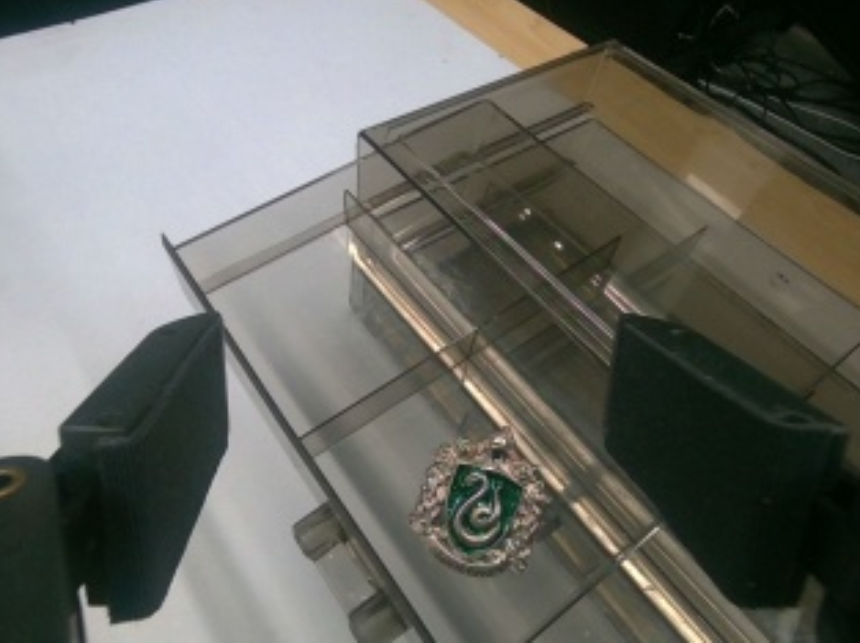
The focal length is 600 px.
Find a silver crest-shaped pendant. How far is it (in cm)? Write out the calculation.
Position in the image: (482, 504)
Endpoints: (434, 456), (531, 553)
Apparent size = √((531 − 434)² + (553 − 456)²) = 137 px
Actual size ≈ 3.5 cm
Distance = focal length × actual size ÷ apparent size = 600 × 3.5 ÷ 137 = 15.3 cm
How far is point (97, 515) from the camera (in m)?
0.066
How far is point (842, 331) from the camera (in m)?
0.207
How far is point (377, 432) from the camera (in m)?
0.257
